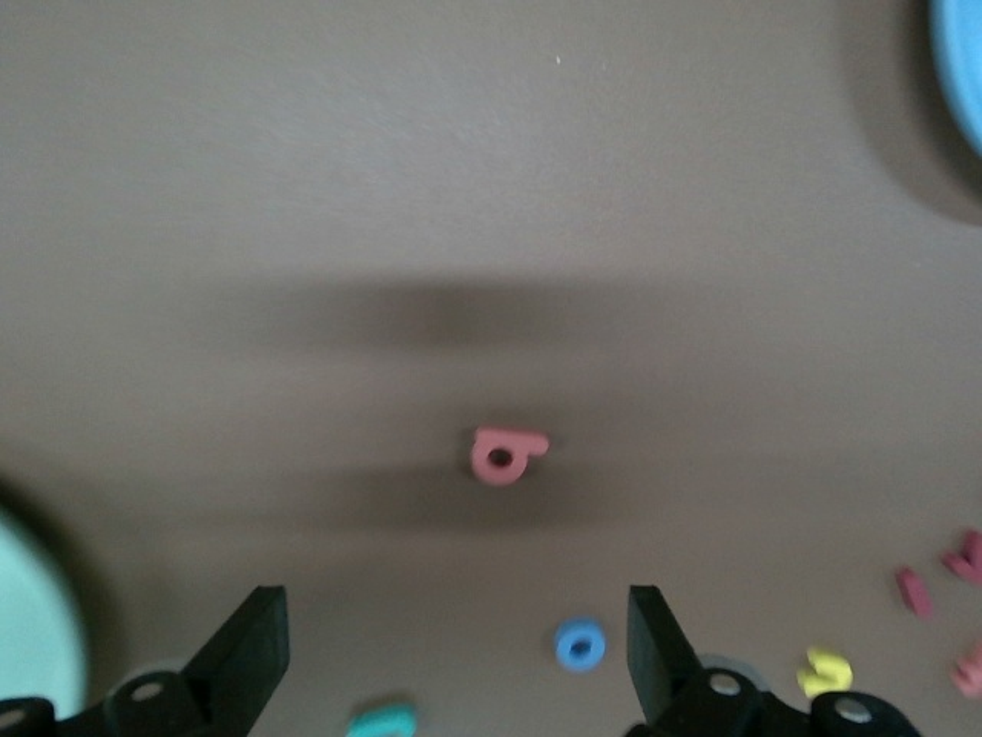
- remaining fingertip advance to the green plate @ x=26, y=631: 9.2cm
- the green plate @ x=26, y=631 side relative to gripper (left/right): left
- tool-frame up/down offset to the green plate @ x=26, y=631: down by 6.0cm
